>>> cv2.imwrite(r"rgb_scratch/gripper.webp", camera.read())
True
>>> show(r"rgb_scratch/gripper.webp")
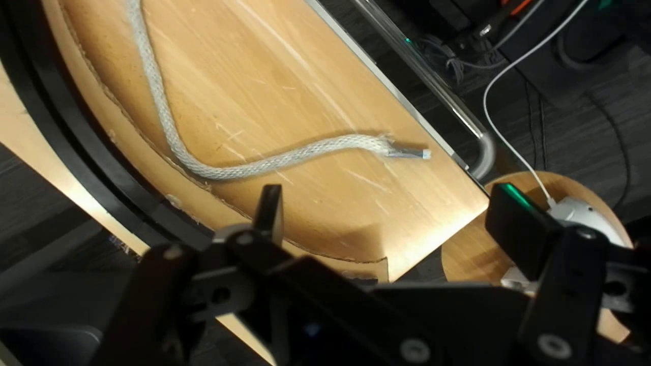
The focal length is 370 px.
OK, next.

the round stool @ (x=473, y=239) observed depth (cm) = 64
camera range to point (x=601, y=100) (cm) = 122
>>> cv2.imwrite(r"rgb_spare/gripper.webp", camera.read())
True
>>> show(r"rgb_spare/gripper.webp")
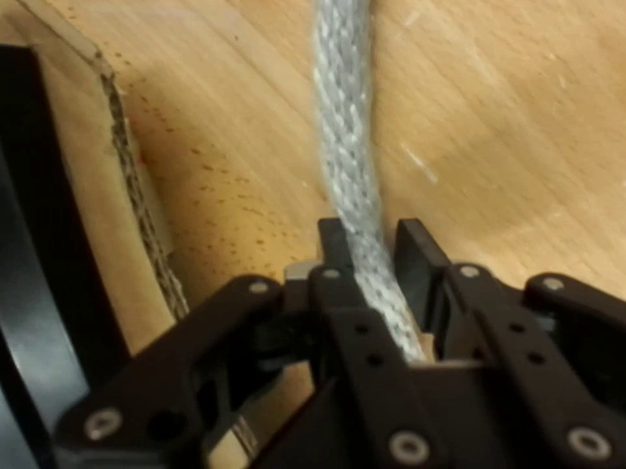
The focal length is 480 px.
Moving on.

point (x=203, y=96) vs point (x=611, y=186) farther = point (x=203, y=96)
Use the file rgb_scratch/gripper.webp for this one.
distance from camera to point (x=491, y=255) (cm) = 65
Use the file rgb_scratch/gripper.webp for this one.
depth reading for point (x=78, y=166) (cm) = 46
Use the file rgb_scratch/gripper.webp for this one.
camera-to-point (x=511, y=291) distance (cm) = 9
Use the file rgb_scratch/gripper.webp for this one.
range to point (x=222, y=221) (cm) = 51
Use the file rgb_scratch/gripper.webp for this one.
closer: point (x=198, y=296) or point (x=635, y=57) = point (x=198, y=296)
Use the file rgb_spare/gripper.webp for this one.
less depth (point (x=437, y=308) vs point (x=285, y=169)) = point (x=437, y=308)
